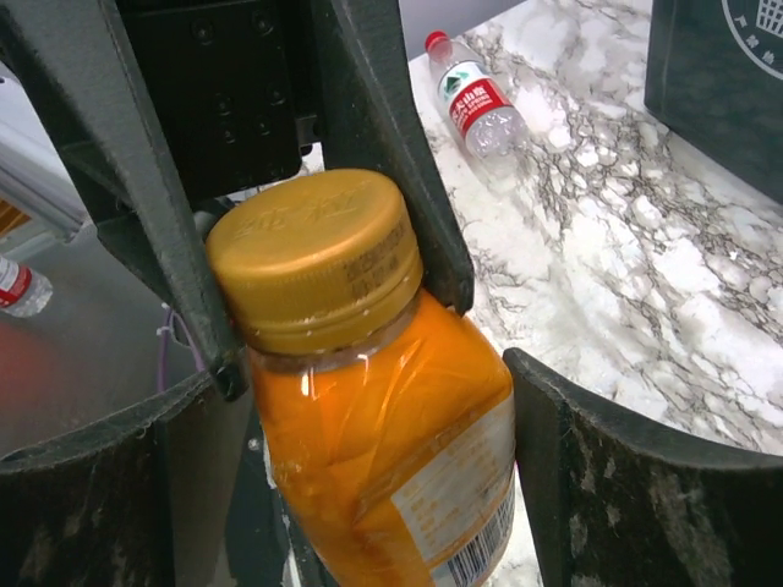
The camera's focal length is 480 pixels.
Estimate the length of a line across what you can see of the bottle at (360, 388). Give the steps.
Actual size ≈ 5.1 cm
Edges: (261, 418), (493, 350)
Apparent size = √((493 - 261)² + (418 - 350)²) = 242 px
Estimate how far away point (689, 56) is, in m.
0.407
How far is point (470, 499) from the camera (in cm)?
10.6
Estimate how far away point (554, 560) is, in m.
0.100
